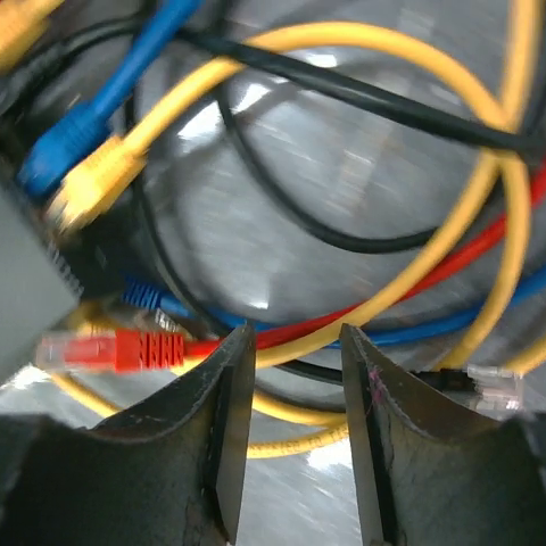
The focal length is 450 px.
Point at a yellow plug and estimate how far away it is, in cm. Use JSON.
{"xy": [97, 181], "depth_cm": 14.3}
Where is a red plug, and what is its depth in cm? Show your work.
Location: (122, 352)
Edge pixels: (36, 351), (184, 351)
Apparent size = 184 - 36 = 148 px
Physical size: about 4.8 cm
Depth = focal length * physical size / apparent size = 450 * 4.8 / 148 = 14.6 cm
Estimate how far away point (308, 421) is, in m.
0.172
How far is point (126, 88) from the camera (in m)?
0.143
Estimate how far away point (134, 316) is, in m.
0.172
